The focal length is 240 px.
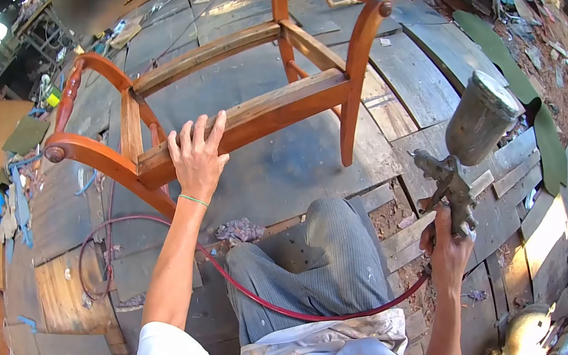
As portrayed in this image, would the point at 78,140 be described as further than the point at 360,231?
No

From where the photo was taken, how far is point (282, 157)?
0.877m

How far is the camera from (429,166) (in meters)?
0.286

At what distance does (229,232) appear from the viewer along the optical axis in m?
0.742

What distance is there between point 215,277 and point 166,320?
45.6 centimetres

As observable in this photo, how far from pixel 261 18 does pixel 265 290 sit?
60.37 inches

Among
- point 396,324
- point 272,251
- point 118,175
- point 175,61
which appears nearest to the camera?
point 118,175

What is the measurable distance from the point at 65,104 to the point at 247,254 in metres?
0.571

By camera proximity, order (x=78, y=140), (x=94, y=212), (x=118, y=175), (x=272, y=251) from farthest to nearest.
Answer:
(x=94, y=212) > (x=272, y=251) > (x=118, y=175) > (x=78, y=140)

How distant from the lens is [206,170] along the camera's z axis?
0.393 metres

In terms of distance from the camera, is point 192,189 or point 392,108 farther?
point 392,108

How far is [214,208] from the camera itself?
807mm

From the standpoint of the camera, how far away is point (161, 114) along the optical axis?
993 mm

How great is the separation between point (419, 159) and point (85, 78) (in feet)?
7.768

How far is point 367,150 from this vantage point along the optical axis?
34.52 inches

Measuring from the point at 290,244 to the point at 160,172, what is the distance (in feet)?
1.572

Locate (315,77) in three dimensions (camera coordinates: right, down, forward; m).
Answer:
(0.070, -0.206, 0.461)

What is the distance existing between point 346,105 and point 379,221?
18.92 inches

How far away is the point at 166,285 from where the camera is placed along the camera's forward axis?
297 millimetres

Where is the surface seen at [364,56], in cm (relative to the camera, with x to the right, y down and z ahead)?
(16.7, -24.0, 41.6)

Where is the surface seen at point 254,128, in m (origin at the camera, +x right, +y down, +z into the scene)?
(-0.054, -0.093, 0.446)

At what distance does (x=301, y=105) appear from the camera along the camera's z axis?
17.78 inches

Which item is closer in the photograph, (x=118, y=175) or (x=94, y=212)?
(x=118, y=175)
